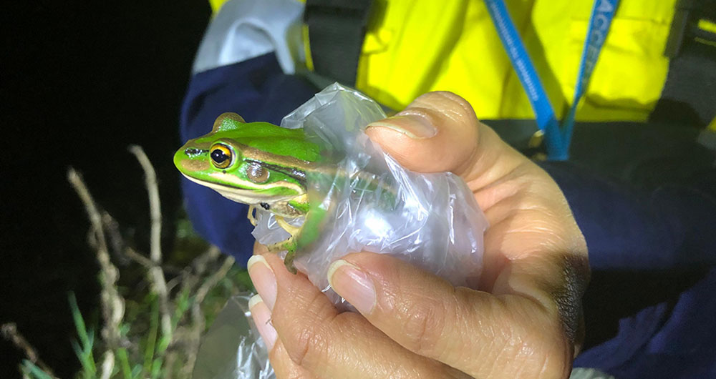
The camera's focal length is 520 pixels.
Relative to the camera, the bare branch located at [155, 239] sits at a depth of 25.4 centimetres.
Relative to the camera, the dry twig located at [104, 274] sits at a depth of 23.9 centimetres.
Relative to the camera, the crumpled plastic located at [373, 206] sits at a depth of 15.1 centimetres.
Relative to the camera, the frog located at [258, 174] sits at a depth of 14.4 centimetres.
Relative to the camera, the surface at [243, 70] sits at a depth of 24.6 centimetres.
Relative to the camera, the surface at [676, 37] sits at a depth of 21.4 centimetres.
